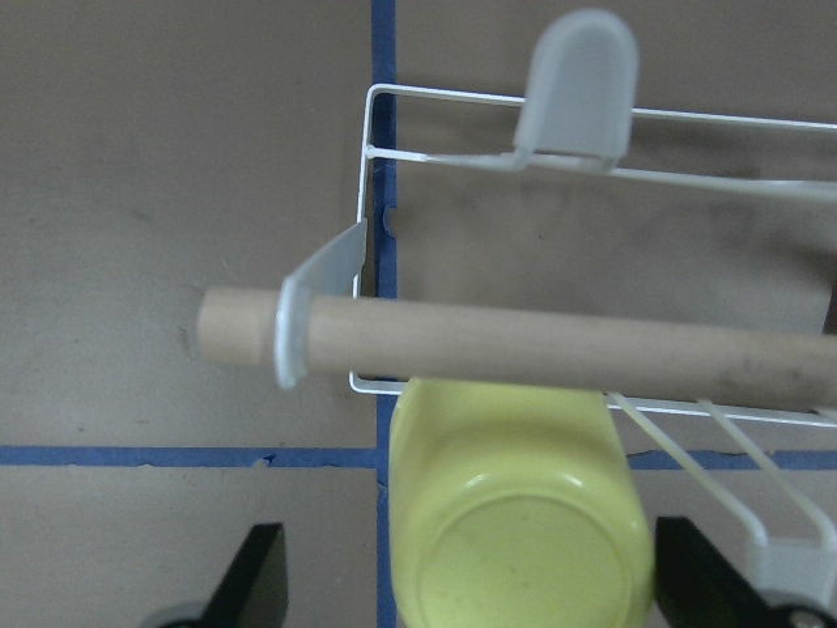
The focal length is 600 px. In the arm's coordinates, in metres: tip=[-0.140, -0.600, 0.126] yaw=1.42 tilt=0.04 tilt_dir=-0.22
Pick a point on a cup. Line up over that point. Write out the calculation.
Cup: pixel (523, 522)
Where the gripper would land: (467, 537)
Error right in the picture ~ 0.010 m
Error up in the picture ~ 0.021 m
Picture right, in the arm's axes = (cos(yaw), sin(yaw)) = (cos(1.42), sin(1.42)) = (0.150, 0.989)
Picture up, in the arm's axes = (-sin(yaw), cos(yaw)) = (-0.989, 0.150)
Move = error right * picture right + error up * picture up = 0.010 * (0.150, 0.989) + 0.021 * (-0.989, 0.150) = (-0.019, 0.013) m
Target = tip + move = (-0.140, -0.600) + (-0.019, 0.013) = (-0.159, -0.587) m
Length of the move = sqrt((-0.019)**2 + 0.013**2) = 0.023 m
Lined up before the move (within 0.02 m)? 0.023 >= 0.02, so no
